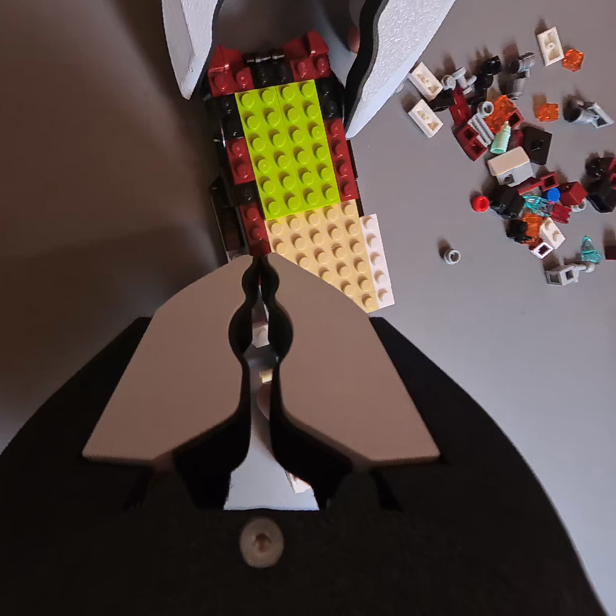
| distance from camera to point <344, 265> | 6.2 in. |
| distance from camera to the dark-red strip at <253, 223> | 5.5 in. |
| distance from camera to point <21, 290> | 5.2 in. |
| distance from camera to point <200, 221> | 6.0 in. |
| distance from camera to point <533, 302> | 8.7 in. |
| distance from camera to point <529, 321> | 8.7 in. |
